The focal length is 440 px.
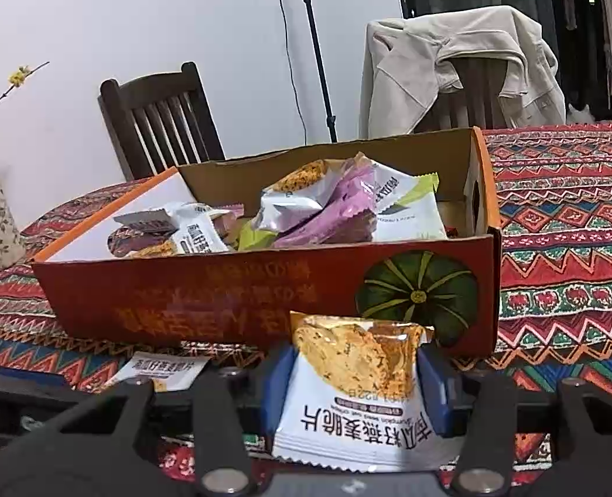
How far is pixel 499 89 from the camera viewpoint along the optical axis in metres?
1.04

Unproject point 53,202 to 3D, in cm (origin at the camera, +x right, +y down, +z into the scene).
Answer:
(-52.9, -9.5, 79.6)

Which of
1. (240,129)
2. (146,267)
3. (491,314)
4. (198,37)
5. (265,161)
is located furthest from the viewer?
(240,129)

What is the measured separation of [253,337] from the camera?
0.25 meters

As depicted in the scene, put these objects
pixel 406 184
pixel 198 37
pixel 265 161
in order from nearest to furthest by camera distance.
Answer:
1. pixel 406 184
2. pixel 265 161
3. pixel 198 37

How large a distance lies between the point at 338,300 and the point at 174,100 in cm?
110.3

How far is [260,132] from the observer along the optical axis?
5.249 ft

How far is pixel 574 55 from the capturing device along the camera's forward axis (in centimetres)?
246.0

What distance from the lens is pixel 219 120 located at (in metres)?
1.38

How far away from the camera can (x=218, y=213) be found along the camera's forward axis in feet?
1.19

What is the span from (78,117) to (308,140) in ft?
3.94

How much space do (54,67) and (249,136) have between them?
846 millimetres

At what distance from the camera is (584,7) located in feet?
7.26

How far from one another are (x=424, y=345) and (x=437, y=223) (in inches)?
4.79

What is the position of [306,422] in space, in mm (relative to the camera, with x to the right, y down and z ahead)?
(-1, 48, 115)

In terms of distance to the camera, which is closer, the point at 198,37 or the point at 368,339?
the point at 368,339

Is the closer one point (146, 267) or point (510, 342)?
point (510, 342)

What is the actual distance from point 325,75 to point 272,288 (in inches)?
69.19

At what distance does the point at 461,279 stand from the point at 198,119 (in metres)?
1.19

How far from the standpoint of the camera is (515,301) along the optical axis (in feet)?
0.79

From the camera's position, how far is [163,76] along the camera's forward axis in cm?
109.4

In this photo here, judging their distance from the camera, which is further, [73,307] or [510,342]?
[73,307]

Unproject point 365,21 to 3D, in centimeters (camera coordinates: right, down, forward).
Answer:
(23.6, -99.0, 170.9)
